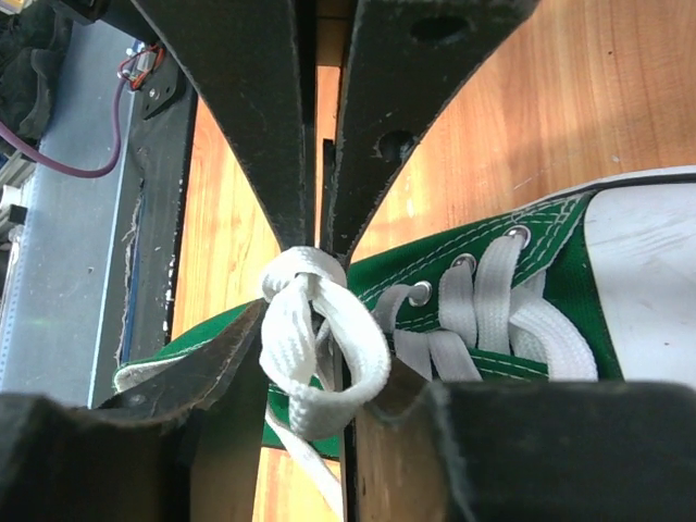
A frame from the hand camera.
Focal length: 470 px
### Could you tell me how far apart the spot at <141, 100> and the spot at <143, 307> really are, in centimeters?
22.7 centimeters

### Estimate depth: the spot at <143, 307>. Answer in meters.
0.382 meters

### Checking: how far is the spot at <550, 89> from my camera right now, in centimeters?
18.4 centimeters

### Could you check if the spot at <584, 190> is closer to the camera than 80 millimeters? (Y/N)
N

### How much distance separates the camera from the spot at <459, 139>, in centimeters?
20.8 centimeters

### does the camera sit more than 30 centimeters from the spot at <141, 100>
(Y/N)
Y

